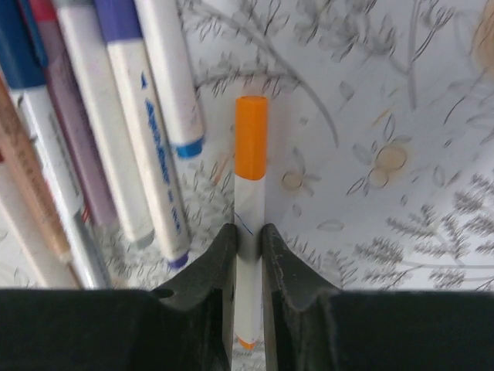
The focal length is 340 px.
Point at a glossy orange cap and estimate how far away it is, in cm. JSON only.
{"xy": [251, 127], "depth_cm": 12.2}
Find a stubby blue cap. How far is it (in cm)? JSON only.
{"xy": [187, 151], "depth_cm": 12.5}
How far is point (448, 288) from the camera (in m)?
0.176
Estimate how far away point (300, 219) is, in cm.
15.0
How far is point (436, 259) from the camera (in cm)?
16.2
